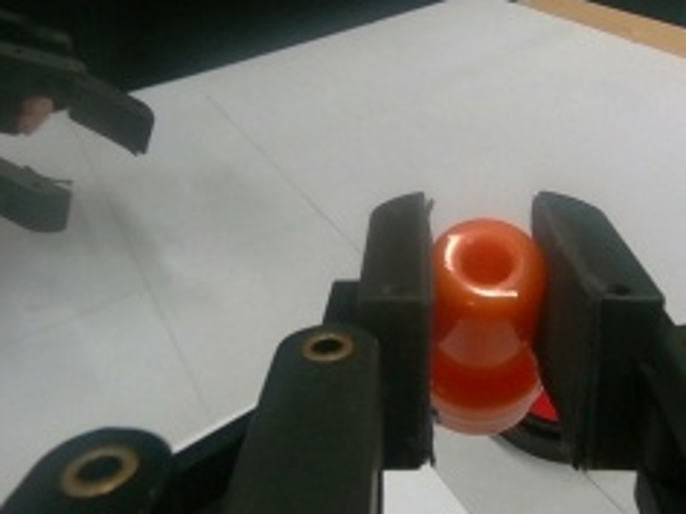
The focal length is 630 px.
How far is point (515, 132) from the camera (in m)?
0.390
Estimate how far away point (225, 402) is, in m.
0.238
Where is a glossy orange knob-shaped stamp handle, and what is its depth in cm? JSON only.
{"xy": [481, 317], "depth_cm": 9.0}
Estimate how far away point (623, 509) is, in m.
0.192
